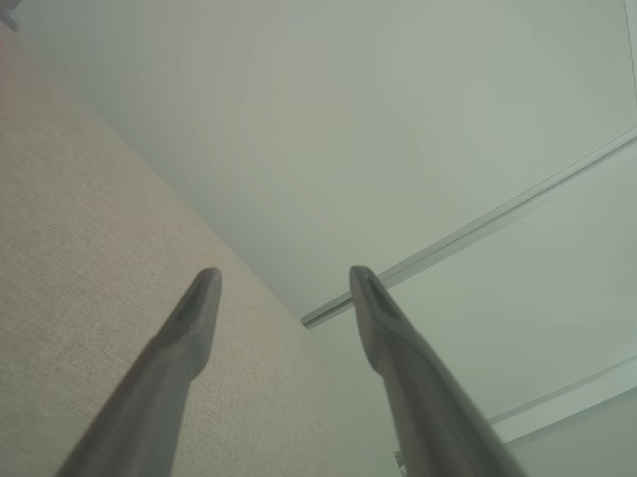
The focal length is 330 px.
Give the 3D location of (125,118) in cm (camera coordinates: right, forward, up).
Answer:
(-40.7, 66.1, 25.6)

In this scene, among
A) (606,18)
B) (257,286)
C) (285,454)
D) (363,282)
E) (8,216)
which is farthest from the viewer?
(606,18)

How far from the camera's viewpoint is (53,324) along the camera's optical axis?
18.6 cm

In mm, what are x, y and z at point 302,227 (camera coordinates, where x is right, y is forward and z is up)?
(-43, 851, 28)

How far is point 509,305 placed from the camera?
1.05m

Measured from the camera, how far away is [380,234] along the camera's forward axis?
897 millimetres

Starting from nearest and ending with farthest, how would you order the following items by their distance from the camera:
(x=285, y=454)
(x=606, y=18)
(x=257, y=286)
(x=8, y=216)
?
(x=8, y=216) < (x=285, y=454) < (x=257, y=286) < (x=606, y=18)

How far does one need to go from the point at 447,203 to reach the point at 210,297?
0.87m

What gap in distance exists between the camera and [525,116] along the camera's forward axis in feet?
2.58

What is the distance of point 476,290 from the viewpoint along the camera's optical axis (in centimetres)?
101.7

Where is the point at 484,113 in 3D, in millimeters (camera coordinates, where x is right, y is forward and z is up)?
(374, 774, 283)

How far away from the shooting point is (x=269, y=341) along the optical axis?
1.398ft

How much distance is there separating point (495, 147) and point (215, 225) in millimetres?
704

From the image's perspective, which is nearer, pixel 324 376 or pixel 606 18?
pixel 324 376

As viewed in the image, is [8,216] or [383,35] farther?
[383,35]

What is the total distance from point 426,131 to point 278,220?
0.41 meters

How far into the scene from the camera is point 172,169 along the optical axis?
72.7 centimetres

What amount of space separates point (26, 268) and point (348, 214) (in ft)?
2.36

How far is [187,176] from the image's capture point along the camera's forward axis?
741mm

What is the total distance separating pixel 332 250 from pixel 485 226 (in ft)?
1.35

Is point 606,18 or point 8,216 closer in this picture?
point 8,216

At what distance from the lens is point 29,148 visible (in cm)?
24.5

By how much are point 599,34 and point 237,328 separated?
3.053 ft
